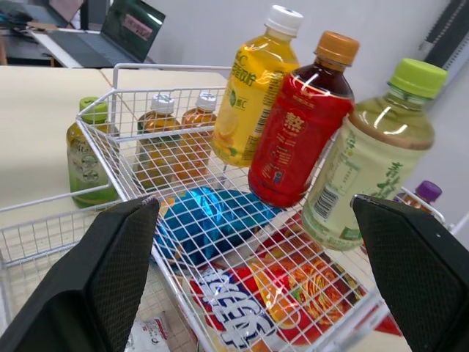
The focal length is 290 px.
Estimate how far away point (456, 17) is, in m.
0.567
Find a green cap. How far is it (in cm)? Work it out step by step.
Location: (418, 77)
Endpoints: (395, 69), (441, 87)
Size in pixels = sqrt((441 - 395)^2 + (87 - 69)^2) = 49 px
True size ≈ 2.9 cm
Distance from the camera = focal length * true size / size in pixels = 290 * 2.9 / 49 = 17.2 cm
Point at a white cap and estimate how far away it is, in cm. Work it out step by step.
Location: (162, 102)
Endpoints: (152, 102), (174, 105)
Size in pixels = sqrt((174 - 152)^2 + (105 - 102)^2) = 22 px
True size ≈ 2.7 cm
Distance from the camera = focal length * true size / size in pixels = 290 * 2.7 / 22 = 35.6 cm
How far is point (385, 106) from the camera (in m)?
0.188
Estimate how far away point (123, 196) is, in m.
0.188
